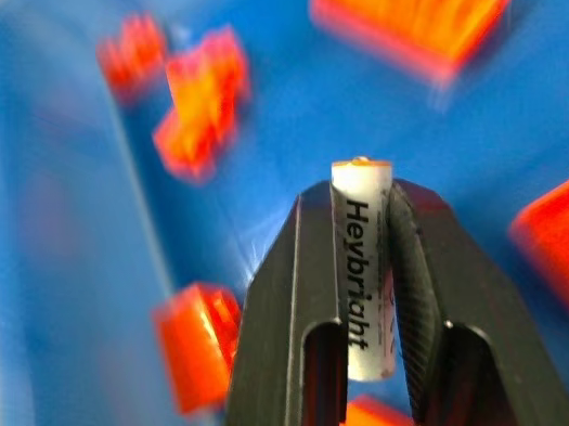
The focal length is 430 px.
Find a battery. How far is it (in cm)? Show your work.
Location: (362, 181)
Opposite edges: (361, 157), (366, 380)
Size in pixels = sqrt((366 - 361)^2 + (380 - 157)^2) = 223 px
Real size: about 4.9 cm
Depth = focal length * real size / size in pixels = 430 * 4.9 / 223 = 9.4 cm
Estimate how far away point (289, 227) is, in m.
0.076
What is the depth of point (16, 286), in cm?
13.5
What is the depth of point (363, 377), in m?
0.094
